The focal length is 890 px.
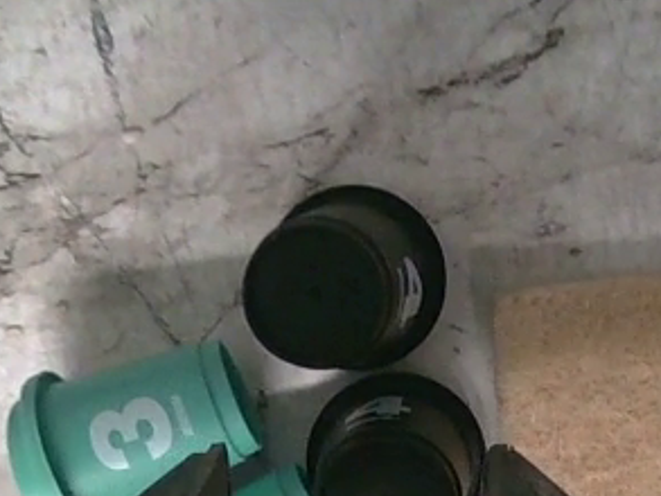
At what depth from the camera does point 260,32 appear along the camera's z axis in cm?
18.8

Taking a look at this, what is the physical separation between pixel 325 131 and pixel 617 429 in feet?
0.275

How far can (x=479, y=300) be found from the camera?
0.182 metres

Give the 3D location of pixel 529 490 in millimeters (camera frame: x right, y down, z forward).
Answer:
(27, 33, 116)

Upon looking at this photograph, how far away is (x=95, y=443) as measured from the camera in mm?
164

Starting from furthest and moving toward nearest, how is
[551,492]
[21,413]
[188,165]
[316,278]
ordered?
[188,165]
[21,413]
[316,278]
[551,492]

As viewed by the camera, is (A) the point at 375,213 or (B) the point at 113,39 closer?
(A) the point at 375,213

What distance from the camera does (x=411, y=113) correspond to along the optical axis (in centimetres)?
18.3

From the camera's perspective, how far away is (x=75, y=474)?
0.534ft

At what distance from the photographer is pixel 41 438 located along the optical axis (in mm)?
163

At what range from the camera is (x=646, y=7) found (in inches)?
6.91

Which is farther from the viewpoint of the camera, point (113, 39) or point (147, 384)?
point (113, 39)

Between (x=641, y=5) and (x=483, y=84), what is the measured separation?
0.109 feet

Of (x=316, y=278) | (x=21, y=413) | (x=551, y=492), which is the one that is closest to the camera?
(x=551, y=492)

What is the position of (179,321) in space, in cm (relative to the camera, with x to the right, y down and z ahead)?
(-3.2, 1.6, 19.3)

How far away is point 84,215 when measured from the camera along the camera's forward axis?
0.195 metres

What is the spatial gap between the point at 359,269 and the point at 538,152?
5.6 cm

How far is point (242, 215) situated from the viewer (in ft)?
0.622

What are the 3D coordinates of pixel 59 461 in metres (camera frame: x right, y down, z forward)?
(-0.050, 0.040, 0.163)

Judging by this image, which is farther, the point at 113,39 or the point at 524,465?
the point at 113,39

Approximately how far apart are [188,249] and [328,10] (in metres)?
0.057

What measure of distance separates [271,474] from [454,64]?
9.0 centimetres

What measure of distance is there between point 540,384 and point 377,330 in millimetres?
45
